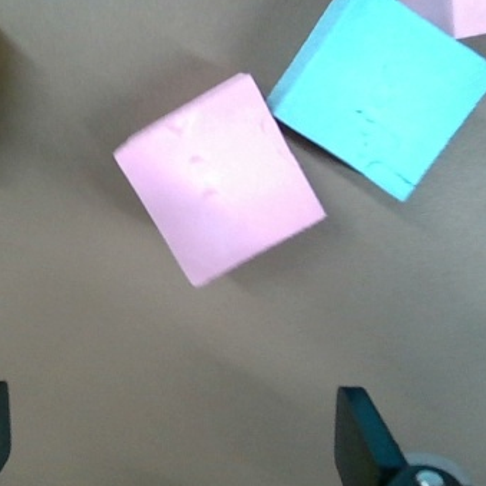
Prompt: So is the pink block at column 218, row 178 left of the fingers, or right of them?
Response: Right.

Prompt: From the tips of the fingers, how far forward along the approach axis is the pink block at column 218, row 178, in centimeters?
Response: Approximately 5.5 cm.

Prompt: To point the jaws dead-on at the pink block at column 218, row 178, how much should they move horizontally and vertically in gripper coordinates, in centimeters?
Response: 1.4 cm to the right; 6.8 cm up.

